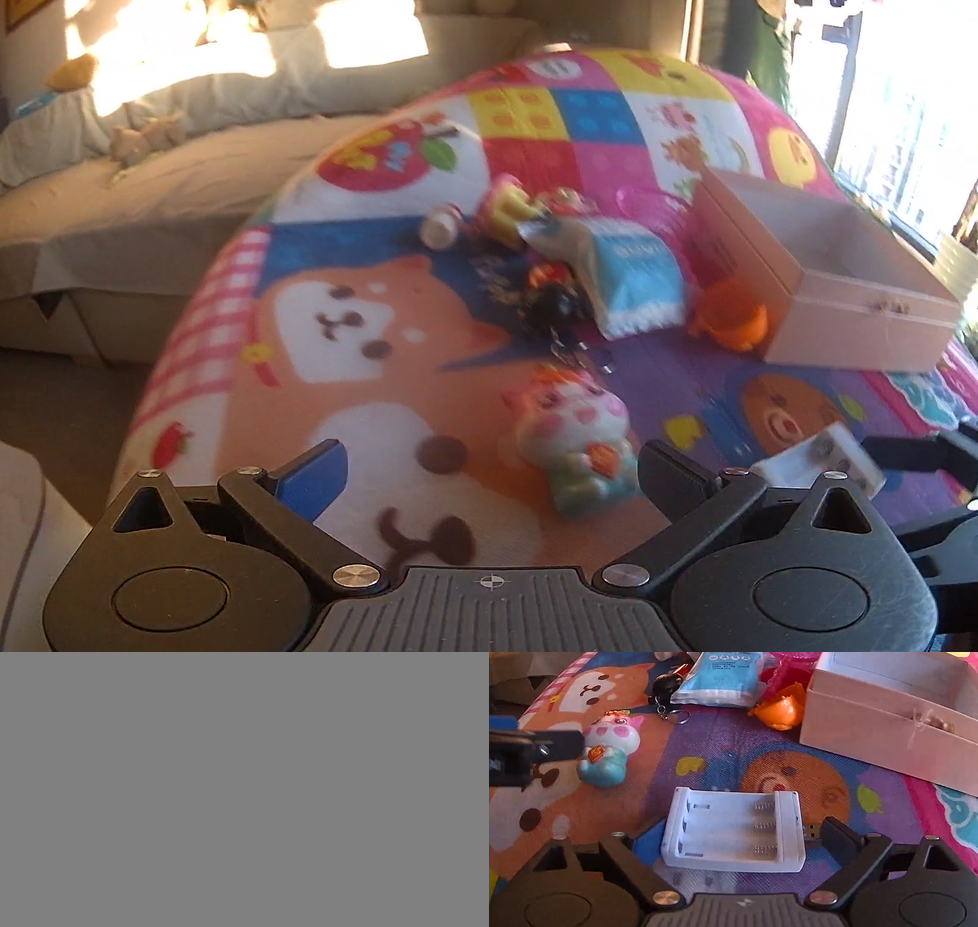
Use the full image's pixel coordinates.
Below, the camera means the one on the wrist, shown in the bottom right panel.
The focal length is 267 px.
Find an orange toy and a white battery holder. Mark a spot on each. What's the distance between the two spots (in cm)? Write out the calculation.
Orange toy: at (783, 709), depth ≈ 20.1 cm
White battery holder: at (735, 836), depth ≈ 12.3 cm
Difference across the image ≈ 8.2 cm
Depth difference = 20.1 − 12.3 = 7.8 cm
Distance = √(difference across the image² + depth difference²) = √(8.2² + 7.8²) = 11.3 cm
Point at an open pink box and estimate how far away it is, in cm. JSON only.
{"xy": [902, 736], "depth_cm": 17.2}
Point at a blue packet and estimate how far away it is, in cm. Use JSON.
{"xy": [722, 675], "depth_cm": 23.5}
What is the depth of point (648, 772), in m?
0.194
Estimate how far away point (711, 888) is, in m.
0.125
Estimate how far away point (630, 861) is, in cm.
7.0
